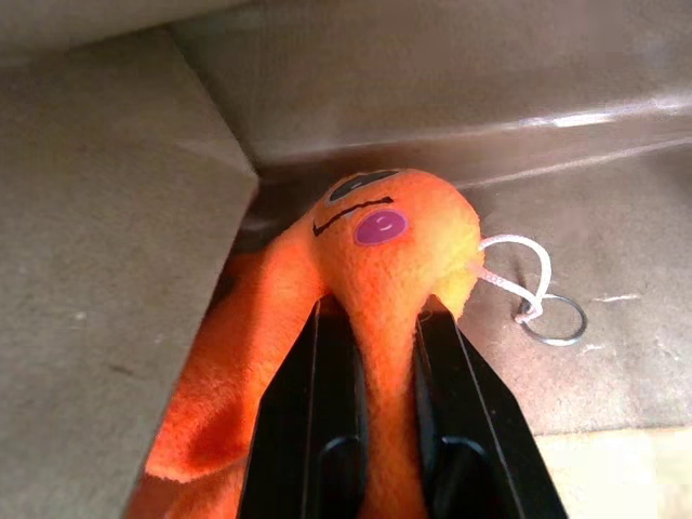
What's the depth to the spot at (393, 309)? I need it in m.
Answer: Roughly 0.075 metres.
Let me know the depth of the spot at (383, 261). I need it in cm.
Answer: Roughly 8.0 centimetres.
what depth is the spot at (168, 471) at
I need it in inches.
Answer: Roughly 3.5 inches.
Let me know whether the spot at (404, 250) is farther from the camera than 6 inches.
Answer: No.
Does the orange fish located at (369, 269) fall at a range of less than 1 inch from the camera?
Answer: No.
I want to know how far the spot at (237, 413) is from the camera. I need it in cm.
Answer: Roughly 9.3 centimetres.
